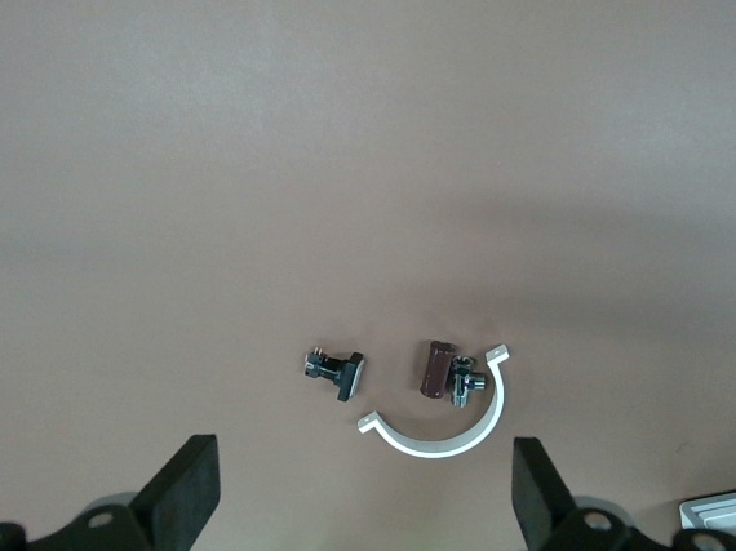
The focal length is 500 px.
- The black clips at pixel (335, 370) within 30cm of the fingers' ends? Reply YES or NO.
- NO
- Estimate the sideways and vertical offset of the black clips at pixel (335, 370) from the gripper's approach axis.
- left: 6.1cm and down: 8.2cm
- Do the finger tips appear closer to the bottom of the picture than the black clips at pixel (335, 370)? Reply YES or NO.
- YES
